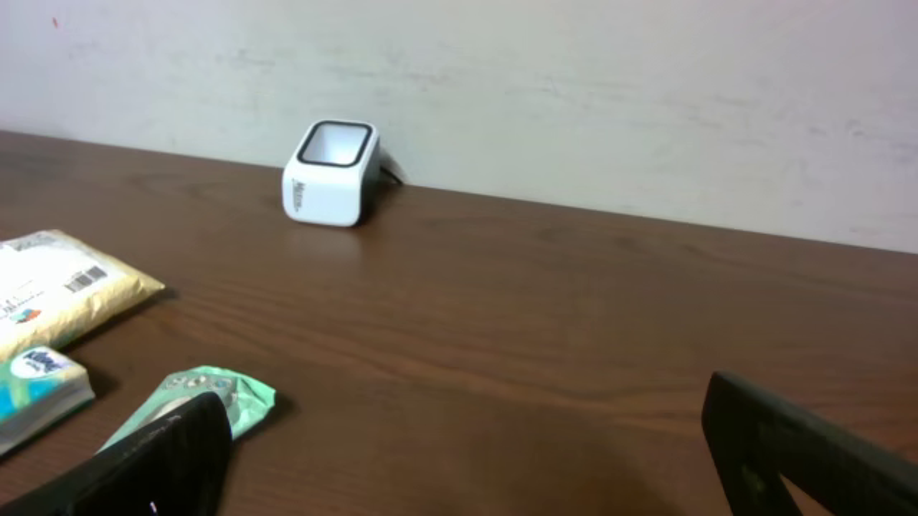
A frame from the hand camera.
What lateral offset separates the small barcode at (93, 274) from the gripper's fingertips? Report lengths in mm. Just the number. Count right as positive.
-275
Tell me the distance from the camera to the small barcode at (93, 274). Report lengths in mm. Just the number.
349
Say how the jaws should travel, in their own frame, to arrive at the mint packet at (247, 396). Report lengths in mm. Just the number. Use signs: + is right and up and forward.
[-125, -120, 144]
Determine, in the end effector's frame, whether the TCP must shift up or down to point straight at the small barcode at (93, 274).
down
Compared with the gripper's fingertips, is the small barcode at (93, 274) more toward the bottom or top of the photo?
top
